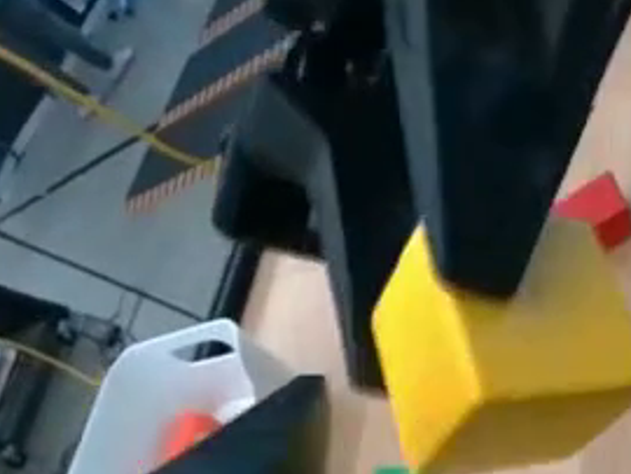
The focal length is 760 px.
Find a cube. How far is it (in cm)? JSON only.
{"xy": [512, 358], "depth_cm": 10.3}
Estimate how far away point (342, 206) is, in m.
0.148
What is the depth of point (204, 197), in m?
2.892
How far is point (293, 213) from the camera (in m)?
0.226
